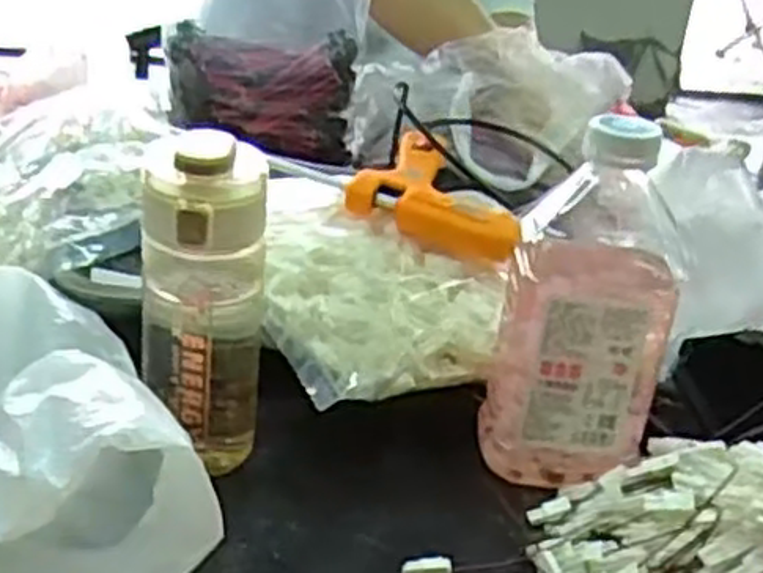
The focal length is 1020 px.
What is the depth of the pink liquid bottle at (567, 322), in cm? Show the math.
Opposite edges: (631, 115), (551, 487)
Physical size ~ 22.5 cm
Apparent size = sqrt((631 - 551)**2 + (487 - 115)**2) = 381 px
Distance = focal length * physical size / apparent size = 1020 * 22.5 / 381 = 60.2 cm
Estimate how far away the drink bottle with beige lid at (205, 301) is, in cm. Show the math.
Opposite edges: (209, 128), (209, 474)
Physical size ~ 19.3 cm
Apparent size = 474 - 128 = 346 px
Distance = focal length * physical size / apparent size = 1020 * 19.3 / 346 = 56.9 cm
